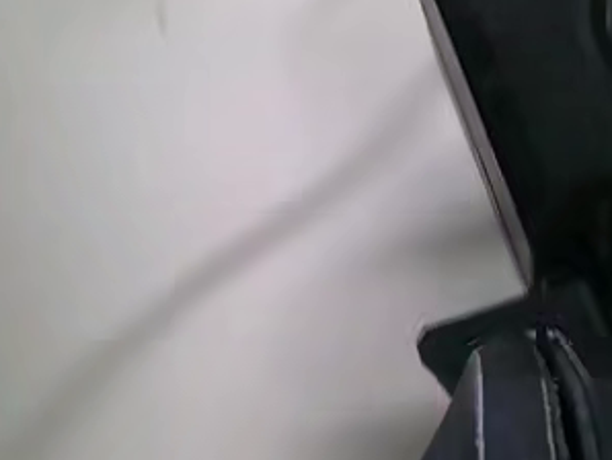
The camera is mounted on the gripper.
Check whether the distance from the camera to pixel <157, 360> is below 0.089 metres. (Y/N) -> N
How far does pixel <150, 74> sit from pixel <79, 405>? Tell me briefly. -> A straight line from pixel <79, 405> to pixel <150, 74> would be 0.076 metres long.
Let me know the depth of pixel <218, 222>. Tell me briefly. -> Looking through the camera, pixel <218, 222> is about 0.169 metres away.
